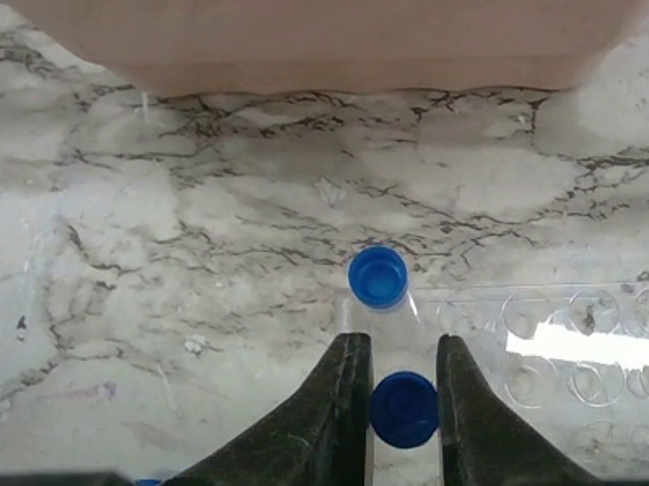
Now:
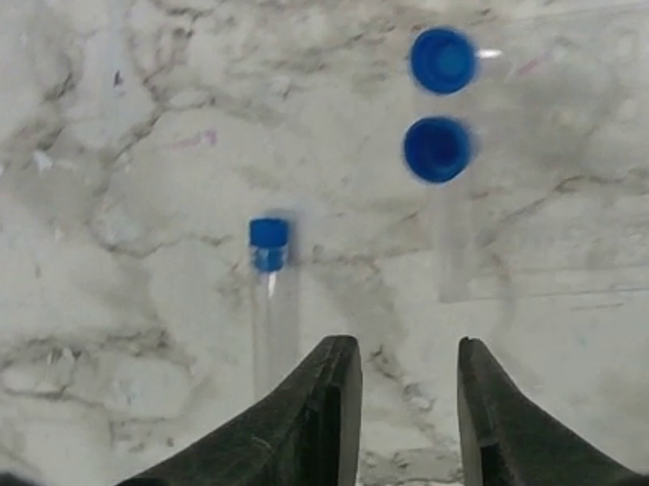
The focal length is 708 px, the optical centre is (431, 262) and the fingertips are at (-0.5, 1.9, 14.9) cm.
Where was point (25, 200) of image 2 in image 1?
out of view
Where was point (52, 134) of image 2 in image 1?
out of view
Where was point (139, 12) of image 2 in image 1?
[62, 263]
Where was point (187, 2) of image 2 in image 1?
[116, 259]
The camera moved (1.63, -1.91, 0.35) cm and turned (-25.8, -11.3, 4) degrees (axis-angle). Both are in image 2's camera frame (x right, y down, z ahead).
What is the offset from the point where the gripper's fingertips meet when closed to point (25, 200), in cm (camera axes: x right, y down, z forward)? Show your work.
Match in image 1: out of view, so can't triangulate
Depth ≈ 26.7 cm
Right of the camera ≈ -15.5 cm
Down from the camera ≈ -2.4 cm
From the fingertips = (right, down, depth) - fingertips = (-15.5, -2.4, 26.7) - (-0.5, 1.9, 14.9) = (-15.0, -4.3, 11.8) cm
Between the fingers? no
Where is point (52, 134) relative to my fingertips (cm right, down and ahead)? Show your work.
Match in image 1: out of view, so can't triangulate
Depth ≈ 25.7 cm
Right of the camera ≈ -13.9 cm
Down from the camera ≈ -4.7 cm
From the fingertips = (right, down, depth) - fingertips = (-13.9, -4.7, 25.7) - (-0.5, 1.9, 14.9) = (-13.4, -6.6, 10.8) cm
Between the fingers? no
